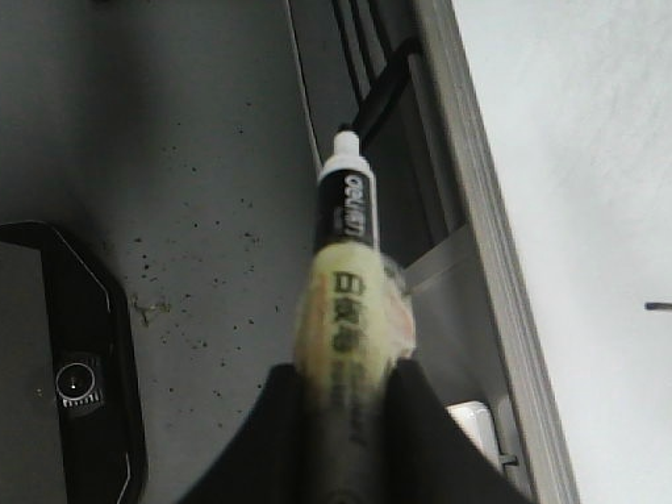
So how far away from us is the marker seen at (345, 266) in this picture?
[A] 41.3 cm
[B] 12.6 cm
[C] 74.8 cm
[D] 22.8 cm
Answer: [B]
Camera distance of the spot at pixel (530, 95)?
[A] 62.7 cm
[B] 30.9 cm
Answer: [B]
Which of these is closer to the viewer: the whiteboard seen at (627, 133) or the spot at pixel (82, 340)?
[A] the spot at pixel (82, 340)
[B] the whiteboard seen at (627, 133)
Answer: [B]
